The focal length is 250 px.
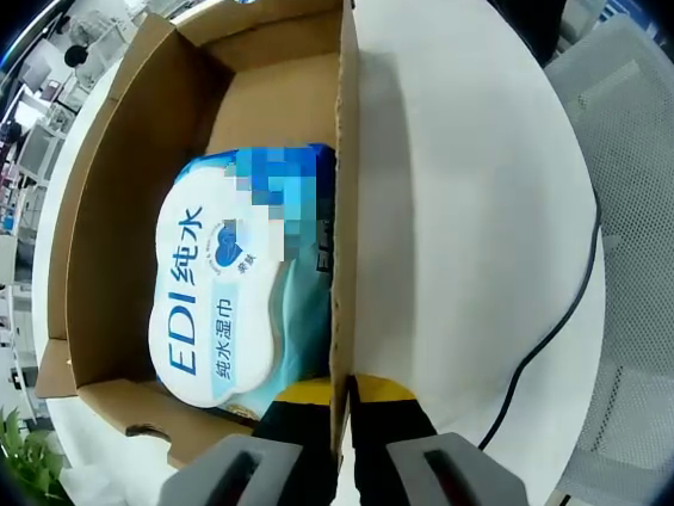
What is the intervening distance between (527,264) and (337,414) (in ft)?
0.454

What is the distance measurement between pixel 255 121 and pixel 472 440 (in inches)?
10.98

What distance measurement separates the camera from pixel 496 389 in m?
0.115

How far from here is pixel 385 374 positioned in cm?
13.0

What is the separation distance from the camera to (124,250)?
0.393ft

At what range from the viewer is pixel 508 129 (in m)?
0.139

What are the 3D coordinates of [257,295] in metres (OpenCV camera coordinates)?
(-0.029, 0.015, 0.086)

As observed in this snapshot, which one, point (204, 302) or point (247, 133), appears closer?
point (204, 302)

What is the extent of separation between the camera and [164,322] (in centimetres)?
9.2

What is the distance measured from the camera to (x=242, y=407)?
8.8 cm

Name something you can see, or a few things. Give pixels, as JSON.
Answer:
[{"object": "black cable", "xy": [556, 328]}, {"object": "open brown shoe box", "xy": [122, 190]}, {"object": "mesh chair", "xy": [647, 214]}]

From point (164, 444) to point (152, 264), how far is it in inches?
4.79

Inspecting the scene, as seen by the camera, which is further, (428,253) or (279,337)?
(428,253)

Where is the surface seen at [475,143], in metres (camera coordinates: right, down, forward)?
(0.094, -0.076, 0.142)

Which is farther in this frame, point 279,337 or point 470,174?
point 470,174

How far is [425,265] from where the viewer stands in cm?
13.7

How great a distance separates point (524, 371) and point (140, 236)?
10.49 inches

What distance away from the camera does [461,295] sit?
0.130 metres
